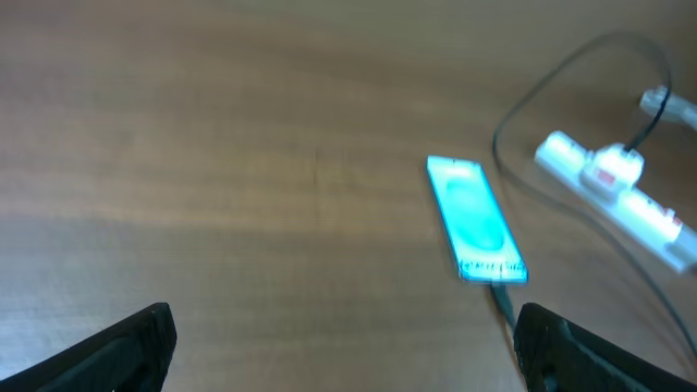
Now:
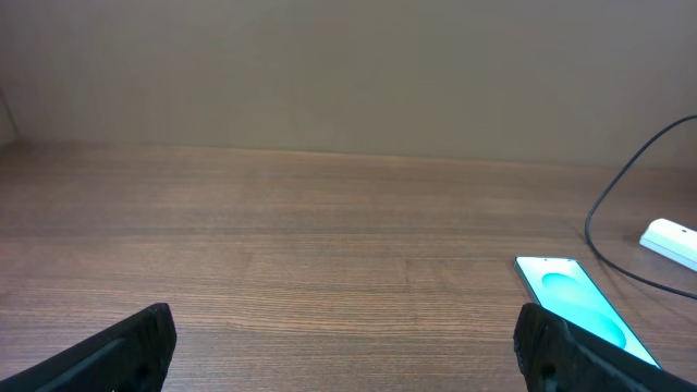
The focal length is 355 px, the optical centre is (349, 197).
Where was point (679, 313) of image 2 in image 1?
[549, 218]
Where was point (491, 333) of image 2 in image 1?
[391, 233]
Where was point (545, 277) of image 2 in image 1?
[450, 181]
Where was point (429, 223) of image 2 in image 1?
[346, 114]
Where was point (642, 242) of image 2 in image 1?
[538, 152]
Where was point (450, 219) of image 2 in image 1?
[368, 112]
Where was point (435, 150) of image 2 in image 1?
[363, 30]
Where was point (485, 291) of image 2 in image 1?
[391, 191]
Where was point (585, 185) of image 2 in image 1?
[503, 91]
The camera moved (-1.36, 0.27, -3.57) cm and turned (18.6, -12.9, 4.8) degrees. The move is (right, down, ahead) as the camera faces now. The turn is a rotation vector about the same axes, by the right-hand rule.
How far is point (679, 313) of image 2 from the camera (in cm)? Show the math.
Same point in image 1: (549, 218)
Lens distortion: small
With the camera's turn undone = (549, 218) rotated by (-18.6, 12.9, -4.8) degrees = (702, 330)
Disparity in x = 702 − 679 = 23 px
Pixels from centre = 702 − 349 = 353 px
Depth = (focal length × move right − pixels from centre × move ahead) / disparity = (355 × (-1.36) − 353 × (-3.57)) / 23 = (-482.8 − (-1260.21)) / 23 = 777.41 / 23 = 33.8 cm
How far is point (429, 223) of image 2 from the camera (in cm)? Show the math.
Same point in image 1: (346, 114)
Lens distortion: small
With the camera's turn undone = (346, 114) rotated by (-18.6, 12.9, -4.8) degrees = (425, 228)
Disparity in y = 228 − 223 = 5 px, too small to triangulate
Depth by eye ≈ 45.0 cm
